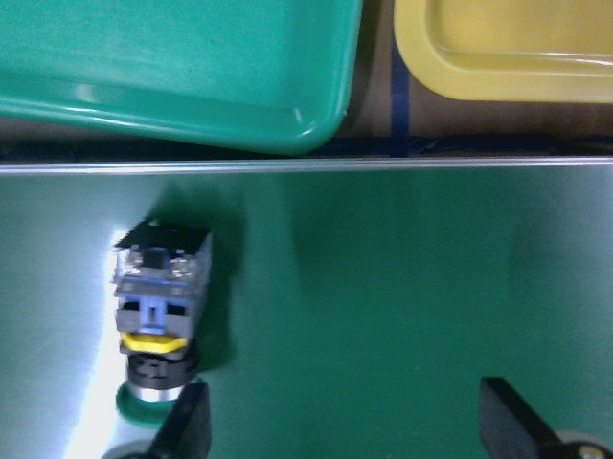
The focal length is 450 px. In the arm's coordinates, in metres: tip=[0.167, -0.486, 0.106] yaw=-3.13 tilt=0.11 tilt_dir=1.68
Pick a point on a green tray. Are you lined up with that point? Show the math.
Green tray: pixel (235, 74)
Where the gripper would land: (333, 337)
Gap right in the image: about -0.046 m
Gap up in the image: about 0.121 m
Image right, in the arm's axes = (cos(yaw), sin(yaw)) = (cos(-3.13), sin(-3.13)) = (-1.000, -0.012)
Image up, in the arm's axes = (-sin(yaw), cos(yaw)) = (0.012, -1.000)
Move = gap right * image right + gap up * image up = -0.046 * (-1.000, -0.012) + 0.121 * (0.012, -1.000) = (0.047, -0.120) m
Goal = tip + move = (0.167, -0.486) + (0.047, -0.120) = (0.214, -0.606) m
Length of the move = sqrt(0.047^2 + (-0.120)^2) = 0.129 m
Lined up (within 0.02 m)? 0.129 >= 0.02, so no
